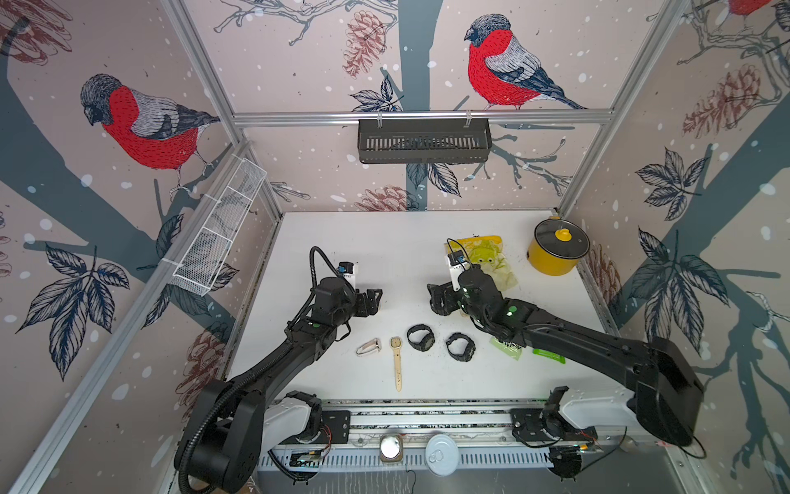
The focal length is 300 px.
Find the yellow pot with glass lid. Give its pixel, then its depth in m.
(556, 246), 0.972 m
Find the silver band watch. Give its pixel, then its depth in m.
(373, 345), 0.879 m
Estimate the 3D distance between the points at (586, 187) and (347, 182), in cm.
91.5
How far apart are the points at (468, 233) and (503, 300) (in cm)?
54.6
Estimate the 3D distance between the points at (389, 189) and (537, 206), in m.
0.637
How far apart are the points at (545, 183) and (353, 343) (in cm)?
92.9
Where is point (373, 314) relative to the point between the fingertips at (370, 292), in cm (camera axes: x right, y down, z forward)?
1.9, 4.2, -9.0
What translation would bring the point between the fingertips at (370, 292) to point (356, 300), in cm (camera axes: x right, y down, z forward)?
-2.4, 0.3, -10.1
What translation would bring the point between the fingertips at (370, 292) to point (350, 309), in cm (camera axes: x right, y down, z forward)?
-3.4, 2.1, -12.6
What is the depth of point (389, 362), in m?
0.873
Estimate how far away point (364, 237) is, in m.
1.152
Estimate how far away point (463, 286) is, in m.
0.615
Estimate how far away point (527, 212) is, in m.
1.234
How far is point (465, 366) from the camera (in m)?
0.838
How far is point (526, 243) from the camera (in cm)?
112.7
